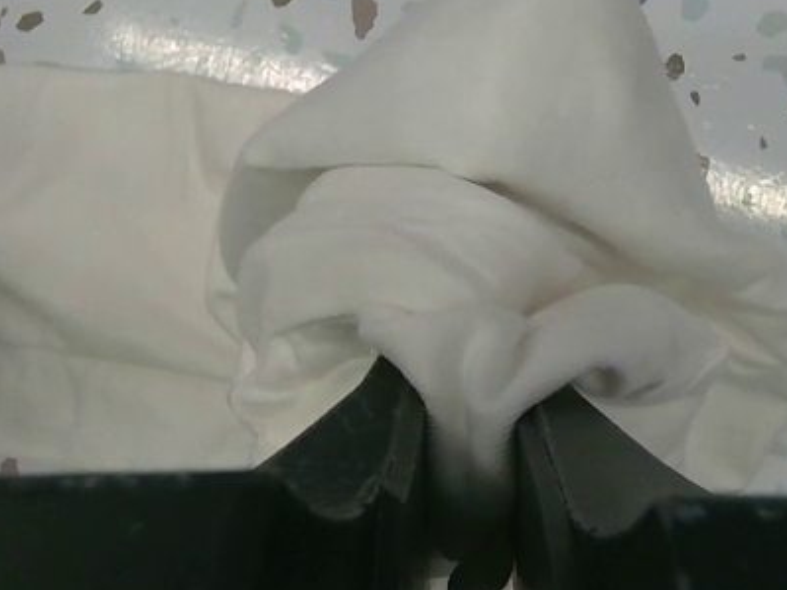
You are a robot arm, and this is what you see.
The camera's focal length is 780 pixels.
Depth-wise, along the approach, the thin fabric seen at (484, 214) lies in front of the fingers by 0.9 cm.
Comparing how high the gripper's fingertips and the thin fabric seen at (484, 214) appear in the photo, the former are lower.
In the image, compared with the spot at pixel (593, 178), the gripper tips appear lower.
